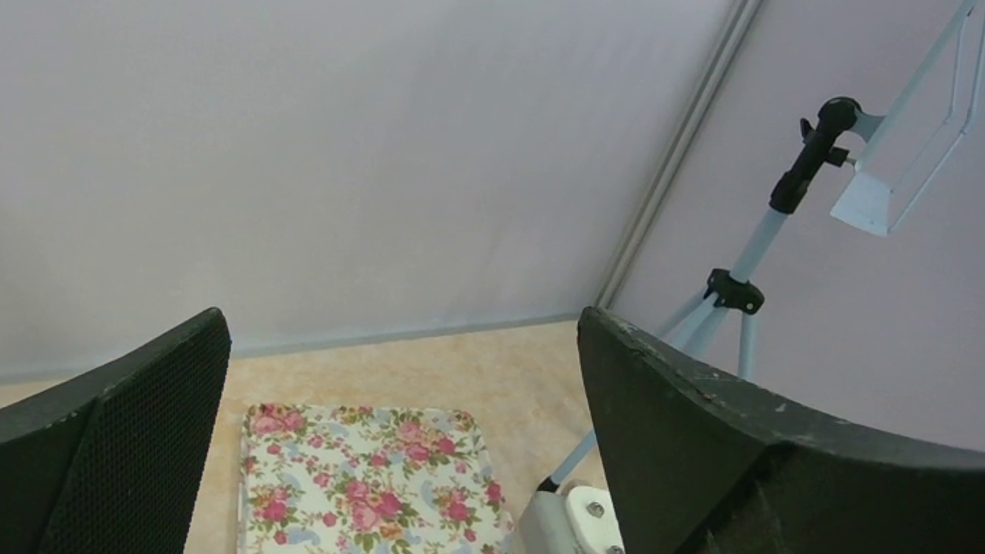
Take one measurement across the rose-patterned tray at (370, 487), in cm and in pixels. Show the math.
Actual size: about 29.5 cm
Edge pixels: (241, 490), (500, 490)
Size in the image = 500 - 241 = 259 px
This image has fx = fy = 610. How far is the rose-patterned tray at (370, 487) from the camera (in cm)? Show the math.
Depth = focal length * actual size / size in the image = 610 * 29.5 / 259 = 69.5 cm
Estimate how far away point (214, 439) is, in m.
0.685
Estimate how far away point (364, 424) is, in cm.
75.0
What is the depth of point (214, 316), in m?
0.139
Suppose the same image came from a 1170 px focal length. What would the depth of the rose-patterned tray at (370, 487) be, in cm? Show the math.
Depth = focal length * actual size / size in the image = 1170 * 29.5 / 259 = 133.3 cm
